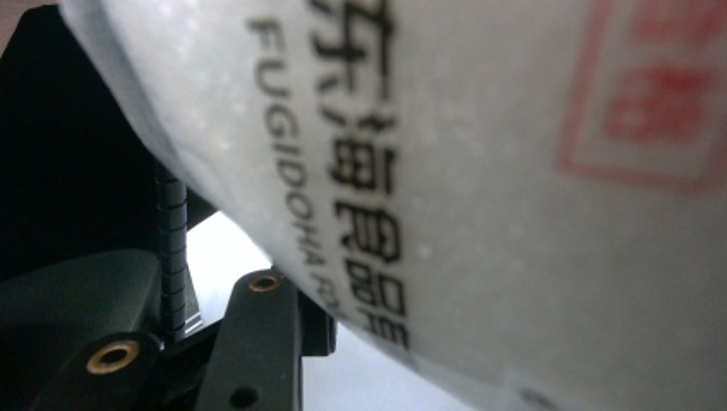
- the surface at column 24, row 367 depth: 15.0 centimetres
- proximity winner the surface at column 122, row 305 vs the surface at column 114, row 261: The surface at column 122, row 305
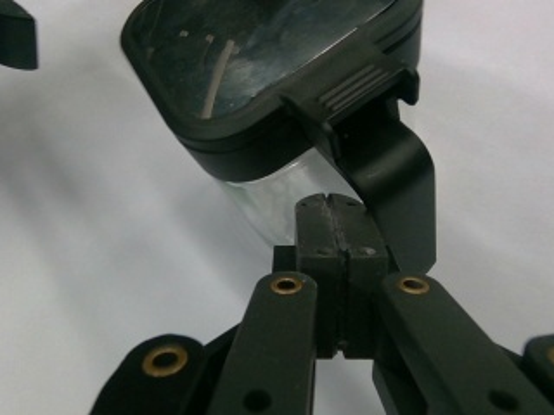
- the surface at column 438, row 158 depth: 16.2 centimetres
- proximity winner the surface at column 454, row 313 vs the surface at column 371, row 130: The surface at column 454, row 313
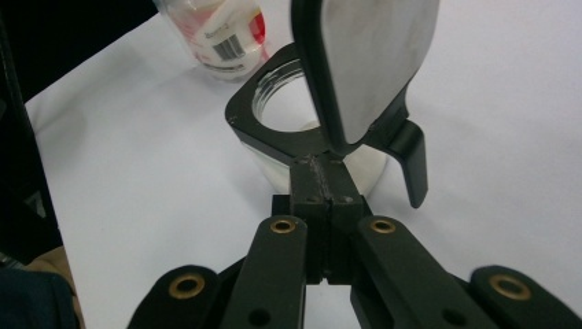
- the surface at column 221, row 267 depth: 20.5 centimetres
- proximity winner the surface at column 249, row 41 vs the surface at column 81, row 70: The surface at column 249, row 41
